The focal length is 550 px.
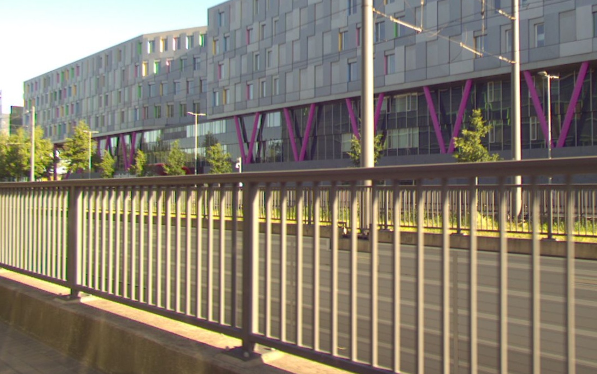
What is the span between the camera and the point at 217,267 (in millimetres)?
16979

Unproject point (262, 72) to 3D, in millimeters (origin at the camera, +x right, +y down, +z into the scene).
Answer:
(-4604, -14771, 72823)

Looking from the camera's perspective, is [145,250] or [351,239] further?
[145,250]

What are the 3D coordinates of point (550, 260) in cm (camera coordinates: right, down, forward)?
(451, 128, 938)

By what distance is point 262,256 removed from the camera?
50.7 ft

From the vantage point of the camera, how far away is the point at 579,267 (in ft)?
29.6

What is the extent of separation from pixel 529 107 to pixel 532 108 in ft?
7.36

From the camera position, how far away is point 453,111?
53.2 meters

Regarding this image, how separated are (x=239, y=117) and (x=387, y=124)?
994 inches

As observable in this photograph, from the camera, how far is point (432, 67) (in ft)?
174

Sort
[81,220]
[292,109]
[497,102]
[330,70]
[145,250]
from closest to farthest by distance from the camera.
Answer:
[81,220]
[145,250]
[497,102]
[330,70]
[292,109]

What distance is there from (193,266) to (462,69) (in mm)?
39995

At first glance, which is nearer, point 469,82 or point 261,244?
point 261,244

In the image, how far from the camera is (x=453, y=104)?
174 feet

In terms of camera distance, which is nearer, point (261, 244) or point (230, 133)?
point (261, 244)

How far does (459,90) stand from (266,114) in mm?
28286

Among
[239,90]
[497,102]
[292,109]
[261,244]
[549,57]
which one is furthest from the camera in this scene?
[239,90]

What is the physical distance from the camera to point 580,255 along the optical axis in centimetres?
908

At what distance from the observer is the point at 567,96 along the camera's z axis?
45.2 metres

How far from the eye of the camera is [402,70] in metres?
55.7

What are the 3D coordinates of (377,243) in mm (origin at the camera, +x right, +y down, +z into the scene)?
(1825, 1263, 12428)

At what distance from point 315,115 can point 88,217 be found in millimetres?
63399

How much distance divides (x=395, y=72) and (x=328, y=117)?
1189cm
